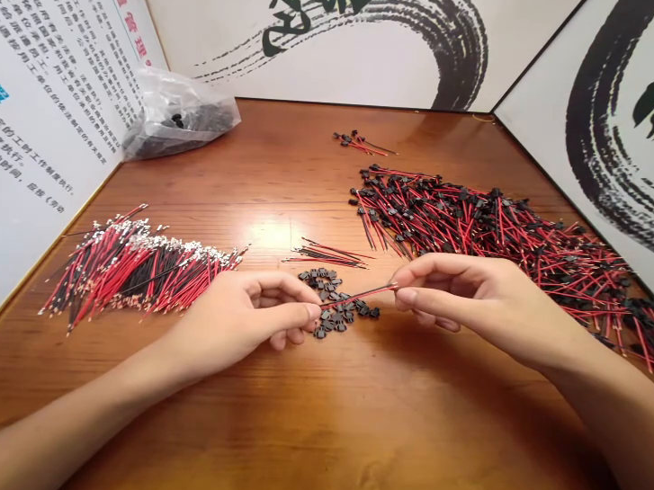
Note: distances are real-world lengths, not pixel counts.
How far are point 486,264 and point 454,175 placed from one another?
291 mm

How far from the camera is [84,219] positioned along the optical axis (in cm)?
31.2

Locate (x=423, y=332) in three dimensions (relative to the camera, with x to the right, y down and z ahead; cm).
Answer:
(8.6, 10.6, 28.9)

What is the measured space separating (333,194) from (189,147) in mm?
234

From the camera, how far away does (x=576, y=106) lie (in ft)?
1.428

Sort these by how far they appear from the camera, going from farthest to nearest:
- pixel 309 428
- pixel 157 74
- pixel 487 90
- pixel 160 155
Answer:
1. pixel 487 90
2. pixel 160 155
3. pixel 157 74
4. pixel 309 428

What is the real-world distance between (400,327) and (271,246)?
0.541 ft

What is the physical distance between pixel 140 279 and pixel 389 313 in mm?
238

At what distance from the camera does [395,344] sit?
275 mm

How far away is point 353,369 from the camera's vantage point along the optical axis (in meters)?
0.256

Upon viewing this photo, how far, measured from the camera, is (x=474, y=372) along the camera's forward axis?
27.5 cm

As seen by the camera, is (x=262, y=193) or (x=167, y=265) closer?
(x=167, y=265)

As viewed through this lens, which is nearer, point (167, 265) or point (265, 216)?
point (167, 265)

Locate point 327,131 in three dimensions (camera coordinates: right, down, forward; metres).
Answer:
(-0.002, -0.253, 0.477)

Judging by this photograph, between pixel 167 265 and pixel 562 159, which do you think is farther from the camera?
pixel 562 159

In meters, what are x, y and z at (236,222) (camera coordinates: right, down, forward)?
(-0.108, -0.036, 0.330)

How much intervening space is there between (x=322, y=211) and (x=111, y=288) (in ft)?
0.818

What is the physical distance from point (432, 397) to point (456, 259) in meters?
0.154

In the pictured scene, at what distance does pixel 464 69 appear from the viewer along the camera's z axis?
50.4 cm

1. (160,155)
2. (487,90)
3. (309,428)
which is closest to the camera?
(309,428)

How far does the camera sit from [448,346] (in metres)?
0.287

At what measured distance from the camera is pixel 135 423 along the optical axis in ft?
0.699

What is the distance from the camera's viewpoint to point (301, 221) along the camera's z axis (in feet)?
1.134
